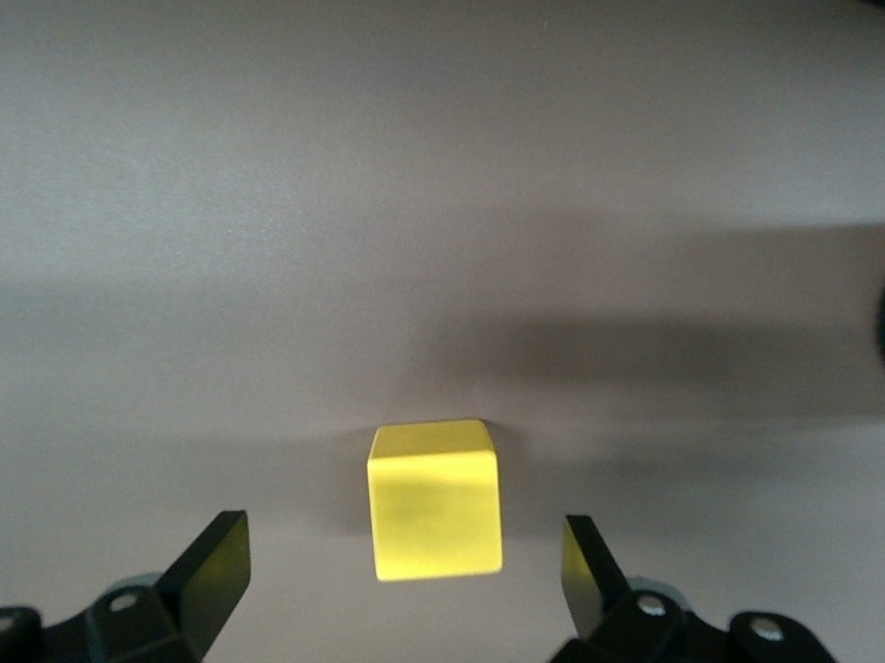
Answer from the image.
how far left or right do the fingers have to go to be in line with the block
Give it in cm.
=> right 0.6
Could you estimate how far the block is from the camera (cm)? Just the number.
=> 20.7
